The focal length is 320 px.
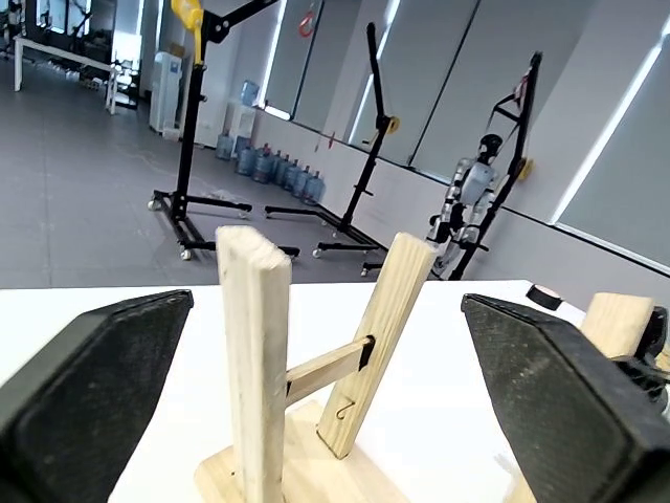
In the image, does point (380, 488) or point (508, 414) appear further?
point (380, 488)

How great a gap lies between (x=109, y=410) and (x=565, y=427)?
9.2 centimetres

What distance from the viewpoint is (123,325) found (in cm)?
6.9

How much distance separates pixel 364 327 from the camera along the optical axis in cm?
29.2

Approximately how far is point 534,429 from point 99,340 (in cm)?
9.1

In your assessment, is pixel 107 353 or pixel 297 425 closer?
pixel 107 353

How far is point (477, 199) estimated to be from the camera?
84.54 inches

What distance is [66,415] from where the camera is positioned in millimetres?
57

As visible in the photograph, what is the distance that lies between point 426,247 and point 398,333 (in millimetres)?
81

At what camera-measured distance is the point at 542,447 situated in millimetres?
66

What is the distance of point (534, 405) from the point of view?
0.221ft

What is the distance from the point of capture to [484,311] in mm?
88

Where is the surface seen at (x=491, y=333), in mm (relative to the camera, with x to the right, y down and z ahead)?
(41, 16, 84)

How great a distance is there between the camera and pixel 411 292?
0.875ft

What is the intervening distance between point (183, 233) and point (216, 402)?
2057 mm

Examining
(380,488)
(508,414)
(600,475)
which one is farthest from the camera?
(380,488)

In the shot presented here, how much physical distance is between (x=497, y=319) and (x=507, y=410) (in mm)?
22

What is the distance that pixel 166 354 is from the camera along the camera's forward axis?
8.9 centimetres

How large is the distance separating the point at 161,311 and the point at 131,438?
0.030 meters

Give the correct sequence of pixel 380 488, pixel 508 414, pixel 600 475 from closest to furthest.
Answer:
pixel 600 475 < pixel 508 414 < pixel 380 488

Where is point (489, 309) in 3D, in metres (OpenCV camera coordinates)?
(0.041, 0.009, 0.085)

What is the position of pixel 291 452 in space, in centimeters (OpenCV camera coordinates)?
(-4.1, 16.7, 30.0)

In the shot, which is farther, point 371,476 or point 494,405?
point 371,476
